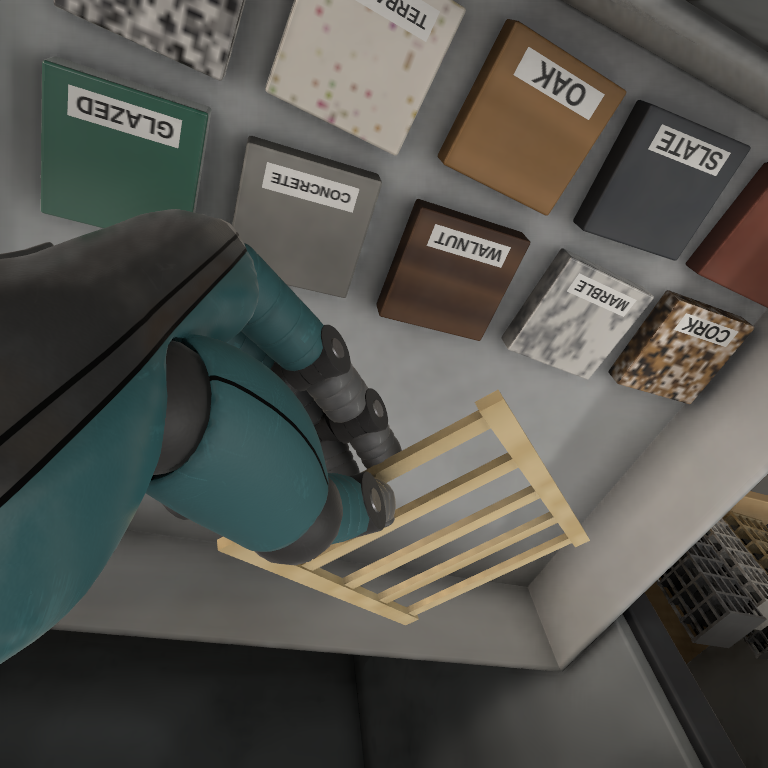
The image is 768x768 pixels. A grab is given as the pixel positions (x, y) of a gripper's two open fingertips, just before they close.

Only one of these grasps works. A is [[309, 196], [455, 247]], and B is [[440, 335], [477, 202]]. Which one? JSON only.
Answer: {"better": "B", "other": "finger_hits_object"}

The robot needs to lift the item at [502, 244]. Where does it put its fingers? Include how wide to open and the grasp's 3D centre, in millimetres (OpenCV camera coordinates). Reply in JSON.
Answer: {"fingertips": [[378, 250], [512, 288]], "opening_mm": 90, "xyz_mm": [39, -69, 340]}

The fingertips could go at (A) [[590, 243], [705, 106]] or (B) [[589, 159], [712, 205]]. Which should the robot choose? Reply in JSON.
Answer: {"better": "B", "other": "blocked"}

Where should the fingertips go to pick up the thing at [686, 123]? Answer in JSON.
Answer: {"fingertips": [[631, 256], [729, 118]]}

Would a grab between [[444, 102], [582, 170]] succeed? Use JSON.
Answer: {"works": true}

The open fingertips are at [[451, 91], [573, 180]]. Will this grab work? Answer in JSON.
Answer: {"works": true}

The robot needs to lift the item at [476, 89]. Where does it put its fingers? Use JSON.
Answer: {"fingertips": [[453, 82], [589, 159]]}

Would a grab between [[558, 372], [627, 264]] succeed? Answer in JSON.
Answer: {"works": true}

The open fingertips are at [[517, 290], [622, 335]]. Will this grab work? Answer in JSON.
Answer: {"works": true}

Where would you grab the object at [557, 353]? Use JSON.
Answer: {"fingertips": [[546, 369], [613, 254]]}

